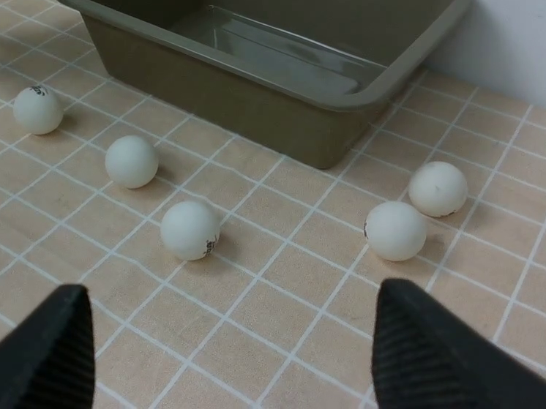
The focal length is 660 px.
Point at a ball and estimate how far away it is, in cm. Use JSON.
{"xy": [189, 227], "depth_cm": 43.1}
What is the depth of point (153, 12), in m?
0.662
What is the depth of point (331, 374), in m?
0.386
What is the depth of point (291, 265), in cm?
44.9
